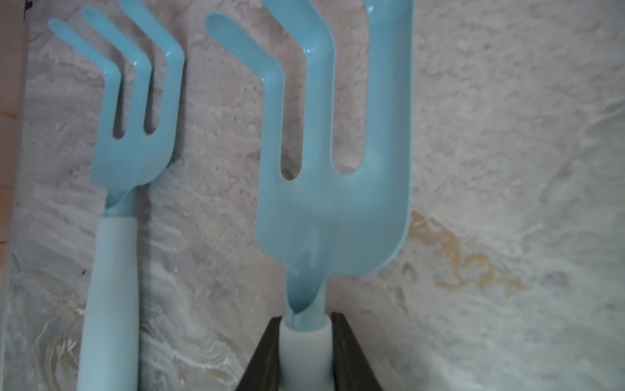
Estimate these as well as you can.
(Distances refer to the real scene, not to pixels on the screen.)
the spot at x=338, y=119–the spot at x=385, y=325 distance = 3.4 inches.
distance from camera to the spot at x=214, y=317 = 4.5 inches.
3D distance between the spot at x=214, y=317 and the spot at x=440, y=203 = 4.7 inches.
